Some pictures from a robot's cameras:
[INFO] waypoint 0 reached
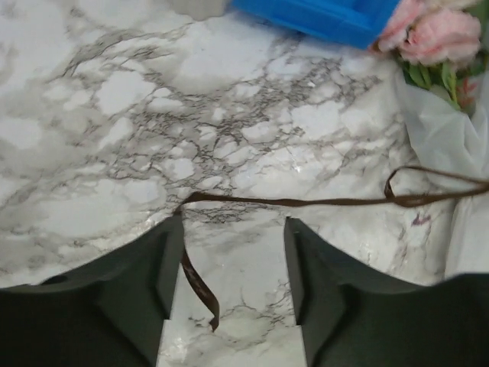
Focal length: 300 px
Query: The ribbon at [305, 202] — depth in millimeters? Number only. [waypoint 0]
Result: 320
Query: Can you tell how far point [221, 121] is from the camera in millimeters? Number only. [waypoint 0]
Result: 315
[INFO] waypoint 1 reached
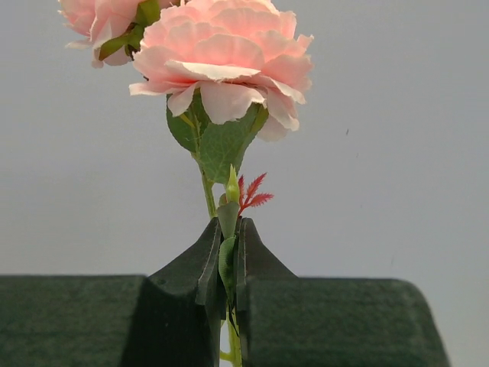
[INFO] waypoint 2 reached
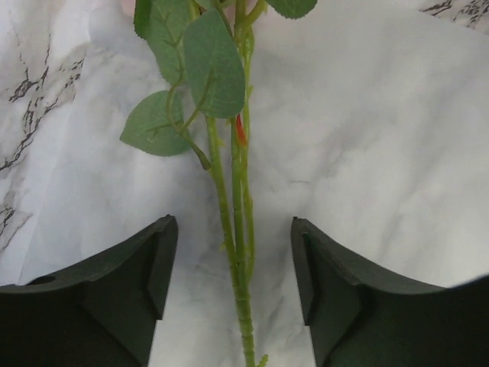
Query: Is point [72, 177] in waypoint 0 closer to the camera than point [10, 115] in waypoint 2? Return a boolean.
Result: False
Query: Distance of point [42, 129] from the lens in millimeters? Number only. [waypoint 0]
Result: 283
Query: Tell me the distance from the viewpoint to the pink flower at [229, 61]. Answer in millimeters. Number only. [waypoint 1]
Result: 94
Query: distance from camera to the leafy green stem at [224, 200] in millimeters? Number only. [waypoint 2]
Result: 152
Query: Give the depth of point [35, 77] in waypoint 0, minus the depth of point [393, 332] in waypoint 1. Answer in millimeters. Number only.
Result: 259
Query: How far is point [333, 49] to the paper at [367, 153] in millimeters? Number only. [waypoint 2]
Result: 54
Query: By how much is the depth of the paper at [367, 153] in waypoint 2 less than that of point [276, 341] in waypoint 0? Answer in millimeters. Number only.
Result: 145
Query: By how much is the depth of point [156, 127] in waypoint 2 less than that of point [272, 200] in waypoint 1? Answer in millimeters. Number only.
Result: 189
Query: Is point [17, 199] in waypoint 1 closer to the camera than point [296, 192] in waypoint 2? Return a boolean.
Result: False
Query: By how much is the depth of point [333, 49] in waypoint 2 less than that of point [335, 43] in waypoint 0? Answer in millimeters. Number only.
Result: 207
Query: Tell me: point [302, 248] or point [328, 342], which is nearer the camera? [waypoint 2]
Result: point [328, 342]
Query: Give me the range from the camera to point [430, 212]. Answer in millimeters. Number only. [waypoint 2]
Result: 159
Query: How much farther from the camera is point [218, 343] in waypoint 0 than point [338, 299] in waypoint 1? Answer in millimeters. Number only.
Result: 255
